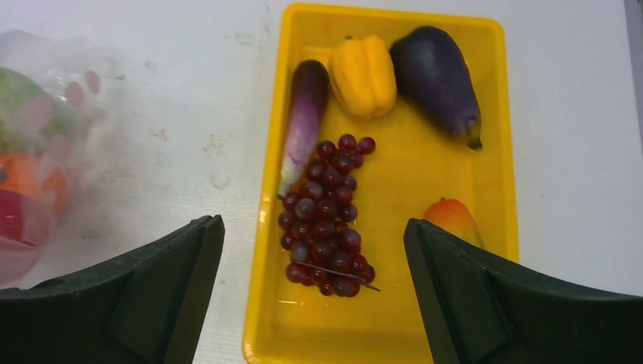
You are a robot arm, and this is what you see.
Which way, left or right in the camera view, would the dark eggplant located at (431, 71) need to slide to close the horizontal gap with the slim purple eggplant located at (311, 80)?
a) right b) left

b) left

Should an alarm that triggers when the dark eggplant located at (431, 71) is right of the gripper in the camera view stay silent?
a) no b) yes

a) no

